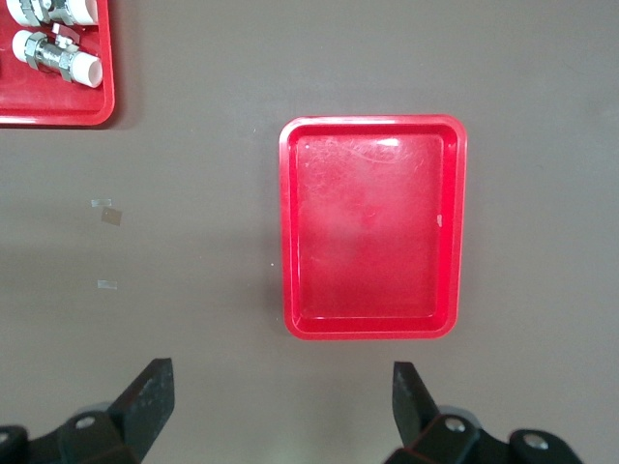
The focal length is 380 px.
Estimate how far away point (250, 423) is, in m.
0.636
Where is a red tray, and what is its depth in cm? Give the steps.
Location: (372, 184)
Edge pixels: (373, 116), (373, 337)
Apparent size = 337 - 116 = 221 px
True size ~ 32.8 cm
Distance = focal length * true size / apparent size = 380 * 32.8 / 221 = 56.4 cm
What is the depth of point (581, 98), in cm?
53.5
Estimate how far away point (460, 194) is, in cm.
53.8
